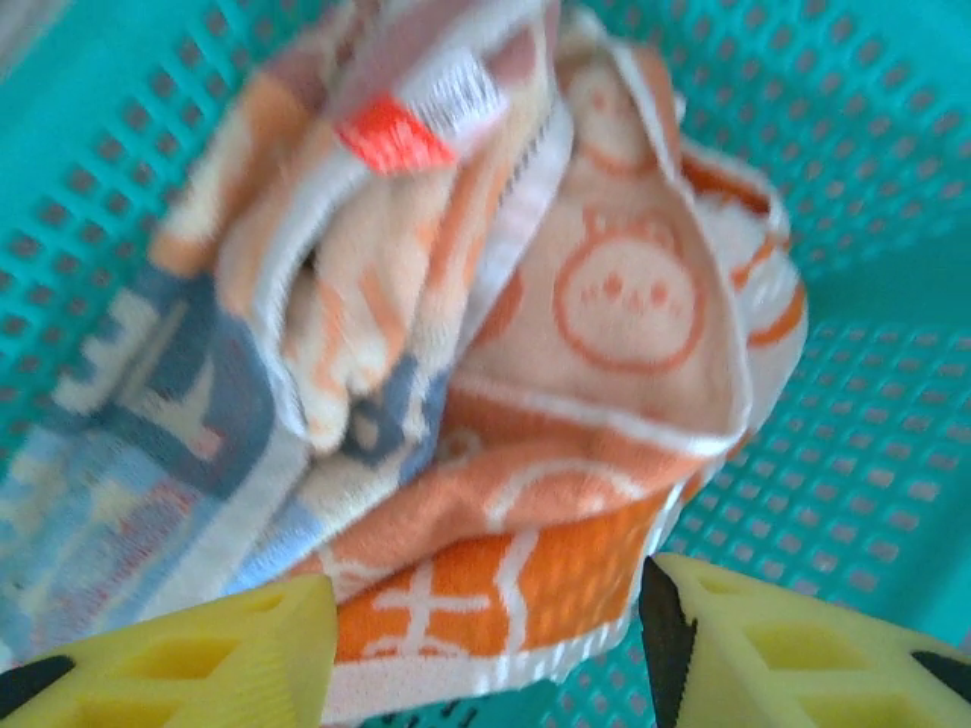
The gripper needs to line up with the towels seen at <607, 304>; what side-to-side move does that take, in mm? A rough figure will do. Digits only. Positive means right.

37

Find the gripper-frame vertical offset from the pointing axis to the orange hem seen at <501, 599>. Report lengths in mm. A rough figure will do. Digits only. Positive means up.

-73

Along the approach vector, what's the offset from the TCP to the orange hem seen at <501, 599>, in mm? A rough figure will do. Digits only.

65

